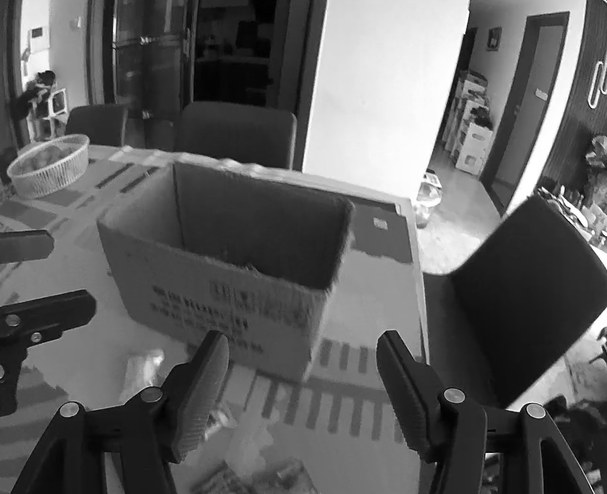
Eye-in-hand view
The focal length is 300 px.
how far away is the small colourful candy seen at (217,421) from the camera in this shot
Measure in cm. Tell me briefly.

It's roughly 24.7 cm from the lens.

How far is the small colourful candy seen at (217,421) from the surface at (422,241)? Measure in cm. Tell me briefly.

184.1 cm or so.

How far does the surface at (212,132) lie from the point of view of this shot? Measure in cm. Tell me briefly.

Maybe 79.6 cm.

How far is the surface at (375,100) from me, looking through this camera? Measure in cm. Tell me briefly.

The depth is 120.6 cm.

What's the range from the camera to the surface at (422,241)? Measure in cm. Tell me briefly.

I'd estimate 186.0 cm.

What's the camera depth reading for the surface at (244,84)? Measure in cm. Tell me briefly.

It's about 301.7 cm away.

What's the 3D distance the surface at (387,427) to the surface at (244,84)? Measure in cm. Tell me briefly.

About 350.2 cm, straight-line.

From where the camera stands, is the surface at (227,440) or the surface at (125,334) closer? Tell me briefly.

The closer one is the surface at (227,440).

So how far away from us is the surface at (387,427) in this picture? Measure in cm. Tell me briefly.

About 26.8 cm from the camera.

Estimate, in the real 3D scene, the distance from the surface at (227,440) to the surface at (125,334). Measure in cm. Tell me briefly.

That's roughly 17.9 cm.

